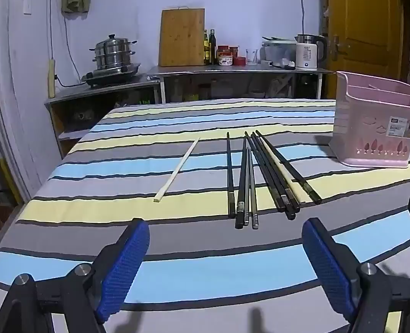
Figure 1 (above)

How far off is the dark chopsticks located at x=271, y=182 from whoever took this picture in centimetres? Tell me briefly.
29.8 cm from the camera.
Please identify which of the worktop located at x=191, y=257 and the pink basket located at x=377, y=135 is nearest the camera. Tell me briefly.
Going with the worktop.
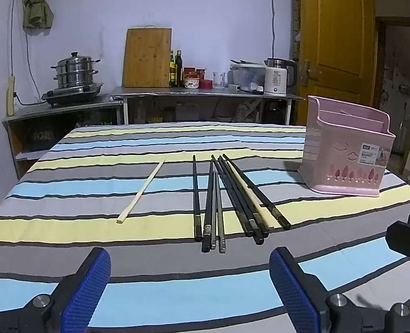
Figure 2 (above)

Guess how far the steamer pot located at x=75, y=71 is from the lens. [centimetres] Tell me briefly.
121.5 cm or so.
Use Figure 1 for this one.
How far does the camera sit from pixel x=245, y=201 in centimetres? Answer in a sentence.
I'd estimate 26.9 cm.
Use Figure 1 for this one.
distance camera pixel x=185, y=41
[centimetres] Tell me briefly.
Looks like 149.3 cm.
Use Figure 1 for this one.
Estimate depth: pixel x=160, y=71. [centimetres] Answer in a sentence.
I'd say 133.6 cm.
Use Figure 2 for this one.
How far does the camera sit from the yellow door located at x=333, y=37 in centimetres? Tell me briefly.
About 145.3 cm.
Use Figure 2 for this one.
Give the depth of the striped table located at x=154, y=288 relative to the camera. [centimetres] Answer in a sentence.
That's 18.6 cm.
